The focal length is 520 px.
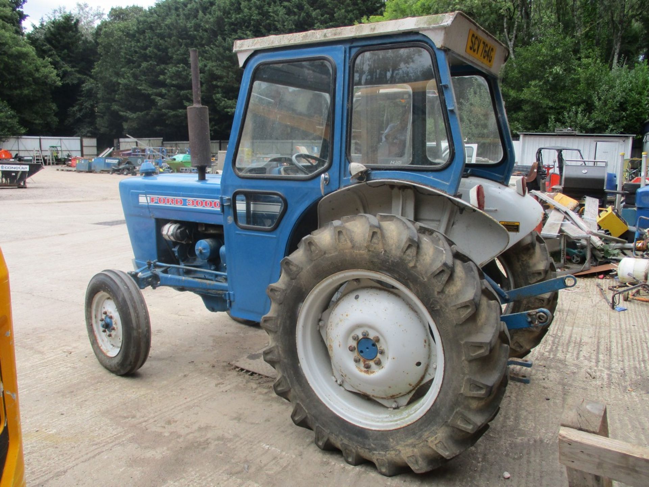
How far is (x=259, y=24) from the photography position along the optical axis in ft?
115

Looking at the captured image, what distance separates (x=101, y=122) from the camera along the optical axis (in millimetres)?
45656

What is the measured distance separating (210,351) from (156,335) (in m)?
0.69

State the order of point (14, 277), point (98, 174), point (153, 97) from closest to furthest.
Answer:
1. point (14, 277)
2. point (98, 174)
3. point (153, 97)

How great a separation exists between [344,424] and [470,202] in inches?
53.0

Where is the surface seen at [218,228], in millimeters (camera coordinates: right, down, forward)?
(-859, -122, 4238)

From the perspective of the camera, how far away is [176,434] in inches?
124

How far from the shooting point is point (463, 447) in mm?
2457

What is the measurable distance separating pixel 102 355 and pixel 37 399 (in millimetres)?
550

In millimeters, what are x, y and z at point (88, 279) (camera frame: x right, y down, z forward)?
(-3107, 469, 6867)

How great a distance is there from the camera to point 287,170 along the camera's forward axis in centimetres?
336

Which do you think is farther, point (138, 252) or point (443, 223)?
point (138, 252)

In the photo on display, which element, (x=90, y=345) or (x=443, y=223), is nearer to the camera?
(x=443, y=223)

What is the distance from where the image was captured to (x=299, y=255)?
2.78m

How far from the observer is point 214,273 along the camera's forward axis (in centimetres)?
416

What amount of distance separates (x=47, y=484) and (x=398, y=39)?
117 inches

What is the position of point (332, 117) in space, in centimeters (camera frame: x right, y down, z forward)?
(5, -74, 309)

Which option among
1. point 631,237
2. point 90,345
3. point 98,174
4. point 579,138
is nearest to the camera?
point 90,345

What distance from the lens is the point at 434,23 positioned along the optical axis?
8.91 ft

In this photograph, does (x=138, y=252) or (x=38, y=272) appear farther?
(x=38, y=272)

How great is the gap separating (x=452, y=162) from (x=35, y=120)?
48.6 metres

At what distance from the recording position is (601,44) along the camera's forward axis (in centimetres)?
3047

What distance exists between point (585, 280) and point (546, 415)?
4306mm
